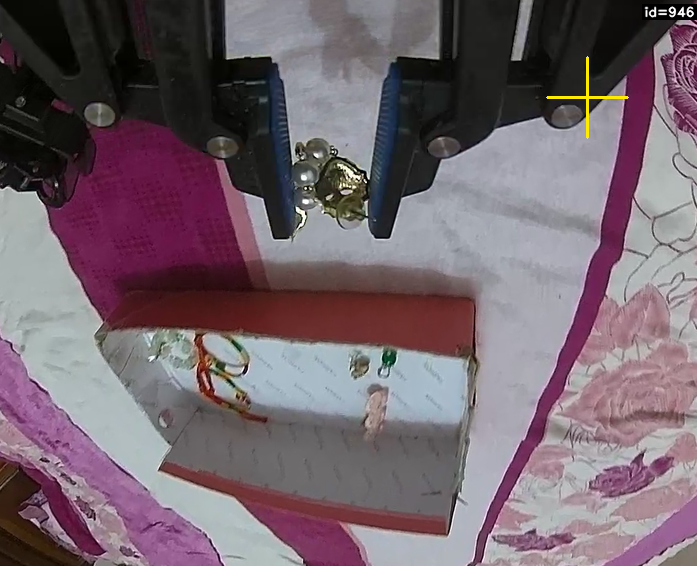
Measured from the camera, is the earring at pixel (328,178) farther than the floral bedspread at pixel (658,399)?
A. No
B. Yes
A.
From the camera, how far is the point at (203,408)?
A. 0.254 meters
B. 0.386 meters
B.
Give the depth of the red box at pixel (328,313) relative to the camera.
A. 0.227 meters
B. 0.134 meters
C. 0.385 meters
A.
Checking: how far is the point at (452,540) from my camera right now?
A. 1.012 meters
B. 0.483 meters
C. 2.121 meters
B.
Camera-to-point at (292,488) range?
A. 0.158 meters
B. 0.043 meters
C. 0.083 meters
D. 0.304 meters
D.
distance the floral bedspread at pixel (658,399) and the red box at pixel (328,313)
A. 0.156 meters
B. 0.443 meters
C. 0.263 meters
C.
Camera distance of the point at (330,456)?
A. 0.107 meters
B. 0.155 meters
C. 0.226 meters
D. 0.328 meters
D.
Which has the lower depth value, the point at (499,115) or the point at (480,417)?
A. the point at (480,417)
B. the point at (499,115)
B.
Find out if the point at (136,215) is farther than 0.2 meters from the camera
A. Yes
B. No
A.
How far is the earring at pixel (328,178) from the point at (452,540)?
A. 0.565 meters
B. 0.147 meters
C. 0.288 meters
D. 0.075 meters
A.
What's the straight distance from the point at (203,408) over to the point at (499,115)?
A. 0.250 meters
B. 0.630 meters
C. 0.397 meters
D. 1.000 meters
C.
